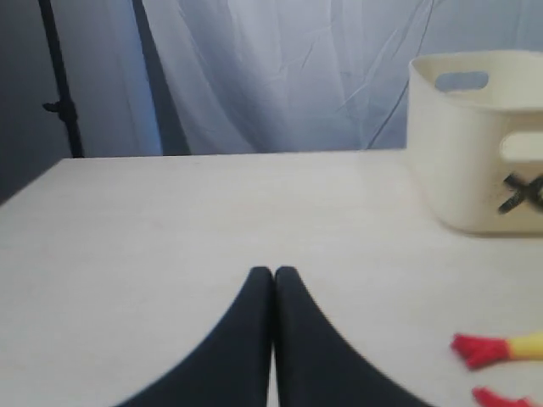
Which has more distance from the camera: the surface at (542, 139) or the surface at (156, 158)? Use a full sentence.
Of the surface at (156, 158) and the surface at (542, 139), the one sitting further away is the surface at (156, 158).
Depth reading at the surface at (347, 76) (millimetres)? Use a full sentence.
The camera sees the surface at (347, 76) at a depth of 786 millimetres.
Is the distance from the camera to the surface at (69, 248) greater than the distance to the surface at (68, 378)?
yes
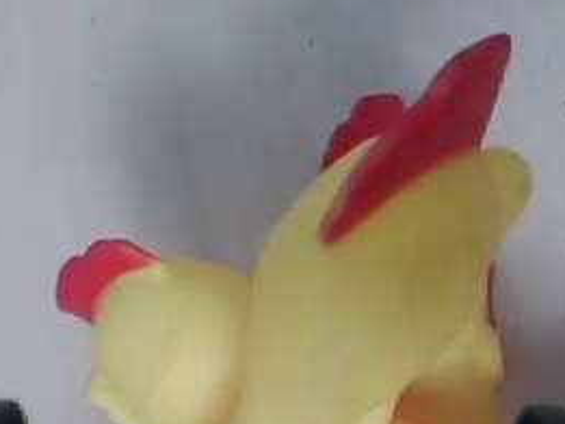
Which has more distance from the camera: the surface at (514, 29) or the surface at (386, 358)? Use a full sentence.
Of the surface at (386, 358) and the surface at (514, 29), the one sitting further away is the surface at (514, 29).
Depth reading at the surface at (139, 104) (millimetres)? Use a full sentence.
The camera sees the surface at (139, 104) at a depth of 335 millimetres.
Is the distance from the camera to the surface at (70, 269) greater than the distance to the surface at (50, 349)?
no
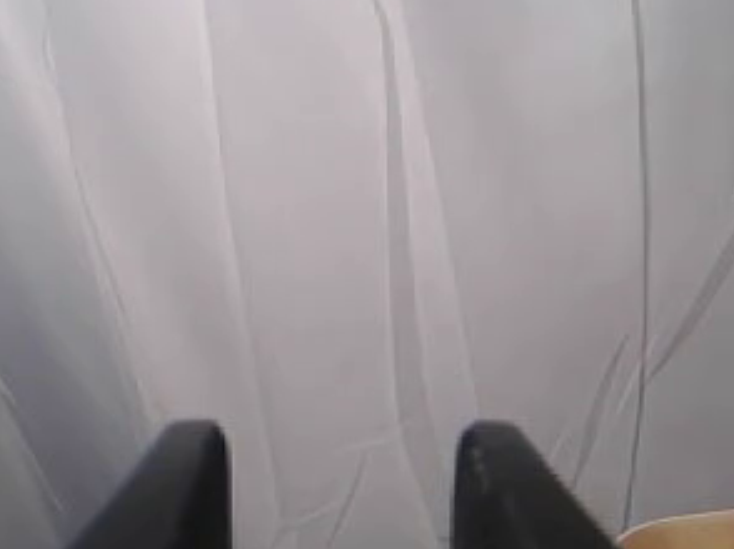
Depth reading at the surface at (285, 86) (millimetres)? Use a full sentence.
The camera sees the surface at (285, 86) at a depth of 816 millimetres.
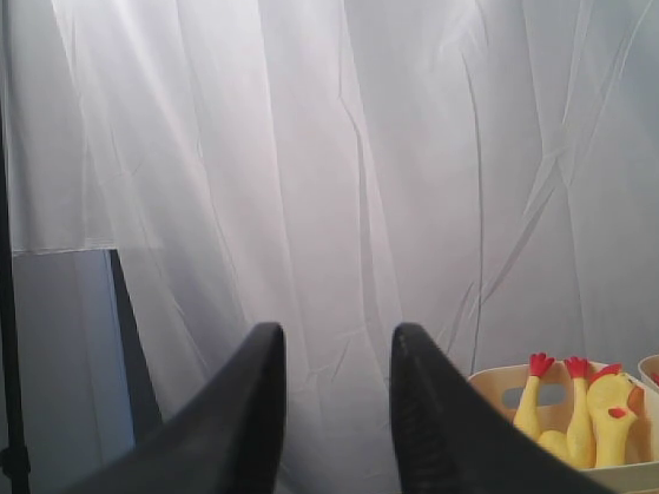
Depth reading at the surface at (264, 248) (millimetres)? Use a full sentence.
The camera sees the surface at (264, 248) at a depth of 858 millimetres.
